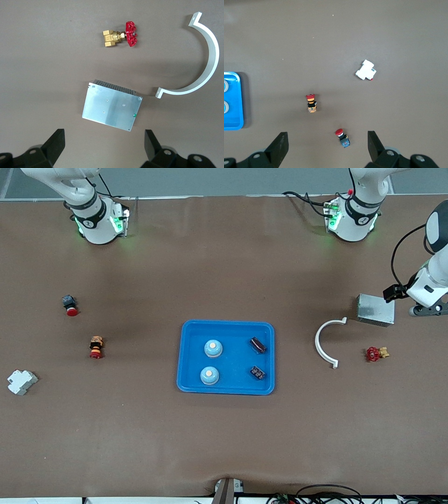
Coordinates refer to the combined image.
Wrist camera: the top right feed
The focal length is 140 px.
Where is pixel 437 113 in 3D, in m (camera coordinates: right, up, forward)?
(0.449, -0.130, 0.601)

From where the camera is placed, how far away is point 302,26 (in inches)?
23.27

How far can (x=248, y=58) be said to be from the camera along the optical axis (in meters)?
0.610

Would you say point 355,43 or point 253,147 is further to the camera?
point 253,147

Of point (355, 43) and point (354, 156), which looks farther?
point (354, 156)

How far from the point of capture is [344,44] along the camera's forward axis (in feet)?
1.940

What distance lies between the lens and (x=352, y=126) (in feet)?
2.032

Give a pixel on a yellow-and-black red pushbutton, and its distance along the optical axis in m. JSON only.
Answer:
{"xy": [310, 102], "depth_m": 0.588}

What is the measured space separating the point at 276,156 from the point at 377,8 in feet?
2.099

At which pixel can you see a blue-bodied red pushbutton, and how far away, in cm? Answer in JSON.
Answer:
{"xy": [343, 137], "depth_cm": 60.3}

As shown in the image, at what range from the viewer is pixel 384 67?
0.593 m

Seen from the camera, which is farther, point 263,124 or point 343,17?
point 263,124

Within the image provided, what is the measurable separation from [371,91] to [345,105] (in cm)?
13.0

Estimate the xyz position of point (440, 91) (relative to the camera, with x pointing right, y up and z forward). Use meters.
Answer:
(0.457, -0.031, 0.593)

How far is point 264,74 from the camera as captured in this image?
24.14 inches

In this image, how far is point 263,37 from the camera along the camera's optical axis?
0.600 m

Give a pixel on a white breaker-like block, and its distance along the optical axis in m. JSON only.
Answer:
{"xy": [365, 69], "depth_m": 0.563}

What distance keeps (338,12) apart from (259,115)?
59.0 centimetres

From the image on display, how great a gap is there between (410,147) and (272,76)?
71.1cm

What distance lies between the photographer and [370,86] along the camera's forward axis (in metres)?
0.602
